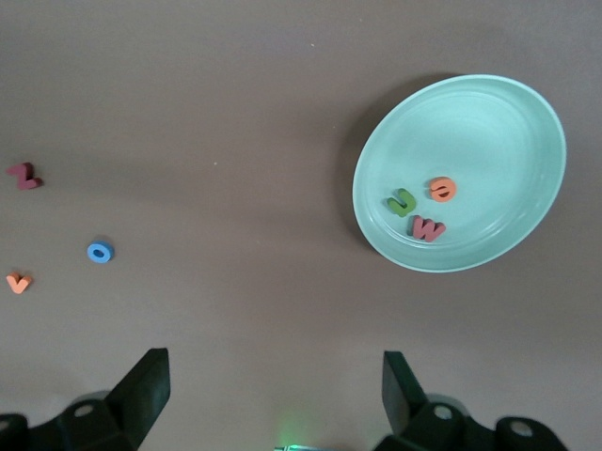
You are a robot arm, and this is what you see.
[INFO] the spot at pixel (522, 434) depth (from camera): 9 cm.
[INFO] range to the spot at pixel (168, 50): 31 cm.
[INFO] the spot at pixel (454, 124) distance from the spot at pixel (168, 50): 26 cm.
[INFO] the spot at pixel (556, 401) camera depth: 54 cm.
[INFO] the spot at pixel (152, 404) camera depth: 13 cm.
[INFO] the spot at pixel (454, 124) vs the spot at pixel (364, 271) closest: The spot at pixel (454, 124).
